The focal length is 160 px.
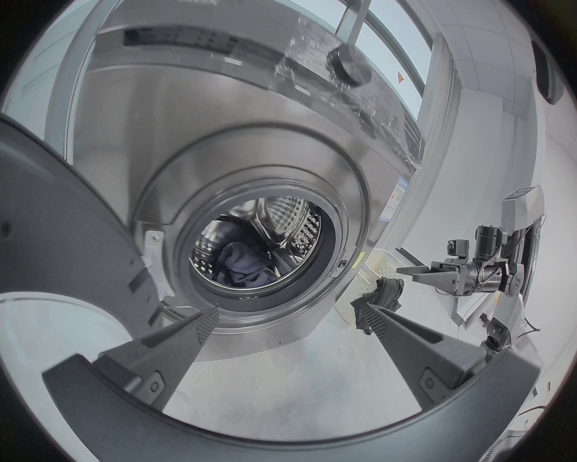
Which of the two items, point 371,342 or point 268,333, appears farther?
point 371,342

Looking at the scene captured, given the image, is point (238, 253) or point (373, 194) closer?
point (373, 194)

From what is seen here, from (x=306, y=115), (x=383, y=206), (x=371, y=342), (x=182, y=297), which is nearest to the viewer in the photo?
(x=306, y=115)

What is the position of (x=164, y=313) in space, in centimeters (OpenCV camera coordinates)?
(-23.4, 15.9, 22.7)

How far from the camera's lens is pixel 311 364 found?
0.501 meters

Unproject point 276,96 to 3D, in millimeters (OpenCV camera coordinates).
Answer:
(-11, -136, 128)

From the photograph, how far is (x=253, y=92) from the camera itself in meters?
0.119

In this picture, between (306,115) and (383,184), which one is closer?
(306,115)

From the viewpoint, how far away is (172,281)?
20.6 cm

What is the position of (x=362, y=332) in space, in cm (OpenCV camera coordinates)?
(40.3, 55.0, 70.1)

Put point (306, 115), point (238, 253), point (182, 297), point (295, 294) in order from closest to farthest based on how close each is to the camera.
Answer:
point (306, 115), point (182, 297), point (295, 294), point (238, 253)

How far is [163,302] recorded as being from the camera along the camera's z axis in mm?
221

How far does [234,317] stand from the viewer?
31.7 centimetres

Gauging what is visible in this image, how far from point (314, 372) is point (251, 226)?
61.9 centimetres

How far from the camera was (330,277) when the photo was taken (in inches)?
15.27

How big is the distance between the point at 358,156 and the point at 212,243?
1.672ft

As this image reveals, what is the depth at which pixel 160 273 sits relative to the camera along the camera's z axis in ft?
0.625

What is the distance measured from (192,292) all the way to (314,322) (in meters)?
0.452

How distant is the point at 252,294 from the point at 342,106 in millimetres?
428

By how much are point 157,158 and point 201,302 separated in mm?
250

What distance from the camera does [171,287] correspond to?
0.693 ft

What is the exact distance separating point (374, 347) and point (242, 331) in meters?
0.715

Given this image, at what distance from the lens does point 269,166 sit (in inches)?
7.17
